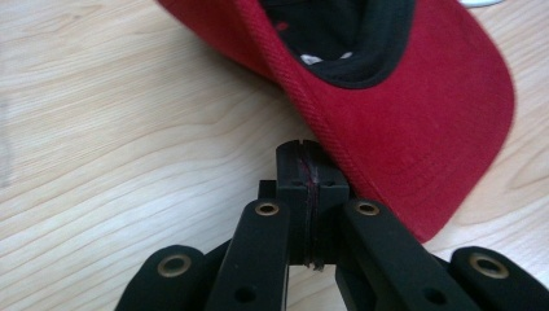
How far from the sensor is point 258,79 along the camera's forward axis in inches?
7.50

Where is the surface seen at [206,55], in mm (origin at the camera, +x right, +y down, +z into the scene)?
(-49, -73, 203)

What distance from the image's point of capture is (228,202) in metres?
0.148

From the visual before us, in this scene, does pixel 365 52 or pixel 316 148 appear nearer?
pixel 316 148

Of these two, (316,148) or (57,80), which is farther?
(57,80)

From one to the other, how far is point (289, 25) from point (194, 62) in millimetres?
72

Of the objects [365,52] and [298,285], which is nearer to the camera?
[298,285]

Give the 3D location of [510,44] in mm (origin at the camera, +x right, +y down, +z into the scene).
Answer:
(170, -80, 201)

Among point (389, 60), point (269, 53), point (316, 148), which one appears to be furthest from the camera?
point (389, 60)

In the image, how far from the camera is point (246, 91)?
7.30 inches

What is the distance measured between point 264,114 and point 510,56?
178 millimetres

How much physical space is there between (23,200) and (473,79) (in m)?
0.278

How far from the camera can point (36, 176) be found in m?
0.157

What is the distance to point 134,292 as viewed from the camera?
0.169 feet

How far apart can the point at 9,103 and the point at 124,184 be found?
11.0 cm

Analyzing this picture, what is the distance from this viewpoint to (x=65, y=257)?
5.34 inches

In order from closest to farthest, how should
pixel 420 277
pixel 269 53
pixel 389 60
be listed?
1. pixel 420 277
2. pixel 269 53
3. pixel 389 60

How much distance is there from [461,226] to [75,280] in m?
0.187

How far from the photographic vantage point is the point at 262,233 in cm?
6.5

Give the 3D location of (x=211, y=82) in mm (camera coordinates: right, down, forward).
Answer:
(-42, -50, 190)

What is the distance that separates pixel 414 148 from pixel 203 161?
118mm

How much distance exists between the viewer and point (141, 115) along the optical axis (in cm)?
17.7

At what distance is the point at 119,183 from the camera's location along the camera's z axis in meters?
0.154
